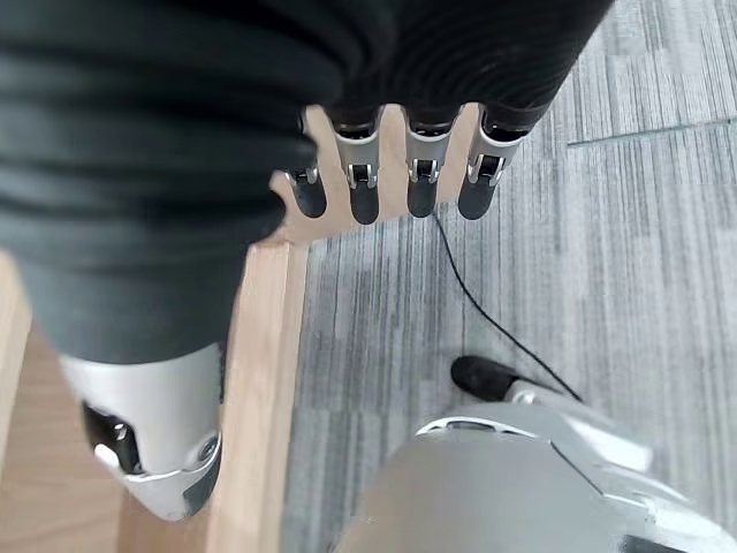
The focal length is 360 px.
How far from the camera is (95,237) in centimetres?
4.3

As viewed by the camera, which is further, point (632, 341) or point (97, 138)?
point (632, 341)

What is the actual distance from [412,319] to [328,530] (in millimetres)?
416

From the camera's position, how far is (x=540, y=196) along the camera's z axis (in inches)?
25.34

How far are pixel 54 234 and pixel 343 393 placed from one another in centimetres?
70.1

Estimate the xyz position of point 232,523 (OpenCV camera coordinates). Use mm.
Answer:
(-213, 418, 664)

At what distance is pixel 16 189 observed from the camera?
0.040 m

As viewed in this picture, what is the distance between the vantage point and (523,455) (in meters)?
0.150

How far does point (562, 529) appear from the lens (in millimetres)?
116

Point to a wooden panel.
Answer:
(259,381)

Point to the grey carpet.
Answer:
(599, 289)

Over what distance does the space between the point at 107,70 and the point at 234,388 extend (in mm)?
746

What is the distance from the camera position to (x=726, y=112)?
0.557 meters

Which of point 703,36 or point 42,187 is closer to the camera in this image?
point 42,187

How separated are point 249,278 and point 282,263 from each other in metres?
0.083

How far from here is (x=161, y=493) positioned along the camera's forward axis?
76 mm

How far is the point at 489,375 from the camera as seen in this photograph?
1.947 ft

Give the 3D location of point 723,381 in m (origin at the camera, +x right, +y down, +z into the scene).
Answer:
(0.521, 0.123, 0.497)

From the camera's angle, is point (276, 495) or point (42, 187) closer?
point (42, 187)
